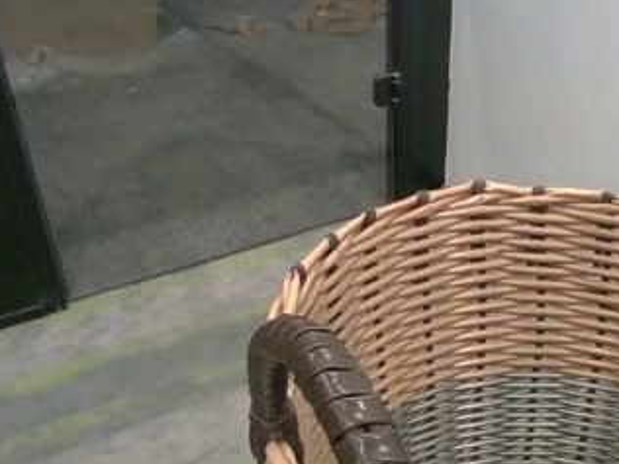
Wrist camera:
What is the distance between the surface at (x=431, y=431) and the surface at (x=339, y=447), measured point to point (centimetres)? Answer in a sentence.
I'd say 28.4cm.

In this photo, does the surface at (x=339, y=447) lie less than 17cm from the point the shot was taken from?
Yes.

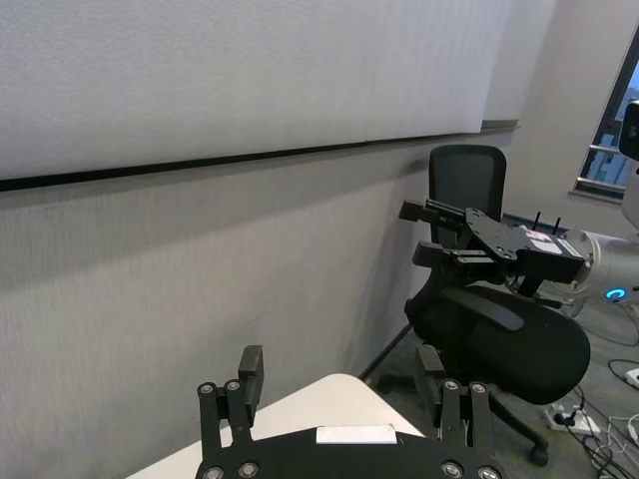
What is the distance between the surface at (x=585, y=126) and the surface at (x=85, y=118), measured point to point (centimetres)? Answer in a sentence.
I'd say 283.2cm.

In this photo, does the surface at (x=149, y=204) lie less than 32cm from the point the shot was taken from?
No.

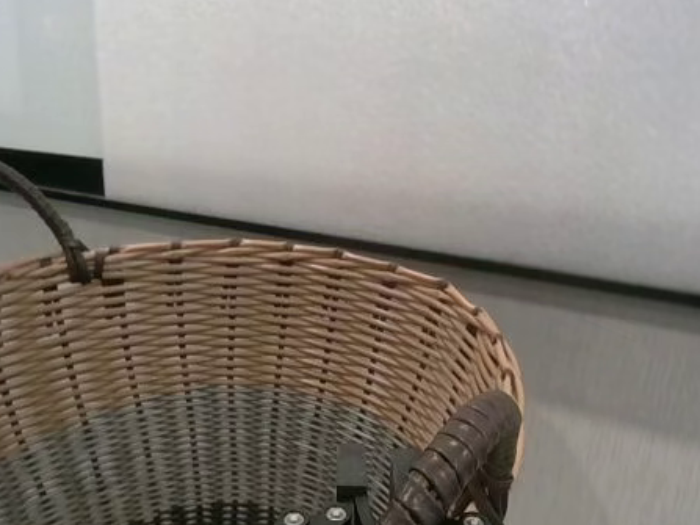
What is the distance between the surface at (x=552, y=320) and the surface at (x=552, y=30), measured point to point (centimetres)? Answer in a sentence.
I'd say 23.4cm.

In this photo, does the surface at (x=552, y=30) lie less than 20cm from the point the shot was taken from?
No.

